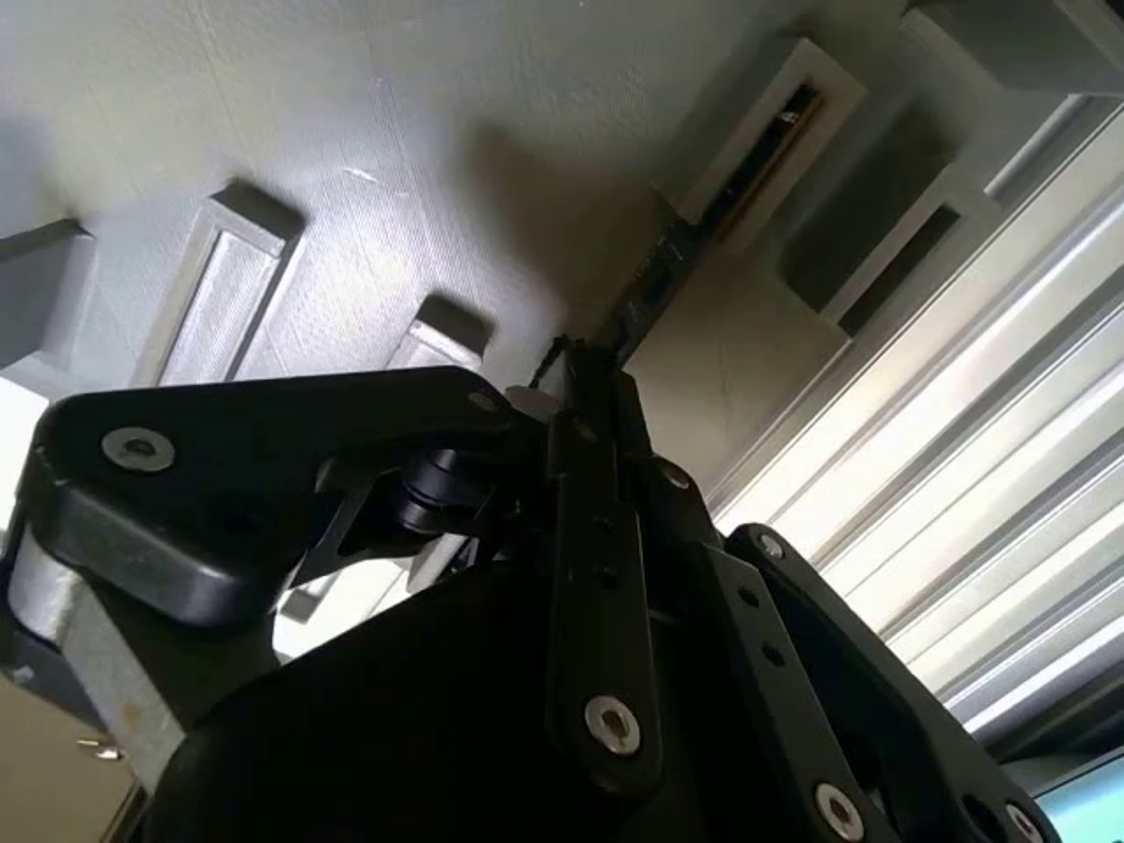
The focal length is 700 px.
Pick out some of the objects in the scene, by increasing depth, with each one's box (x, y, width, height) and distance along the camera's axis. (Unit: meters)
1. beige rectangular box: [659, 39, 207, 214]; 0.120 m
2. gray rectangular block: [132, 183, 172, 203]; 0.144 m
3. black metal bar: [594, 84, 228, 281]; 0.149 m
4. white corrugated panel: [711, 116, 413, 618]; 0.197 m

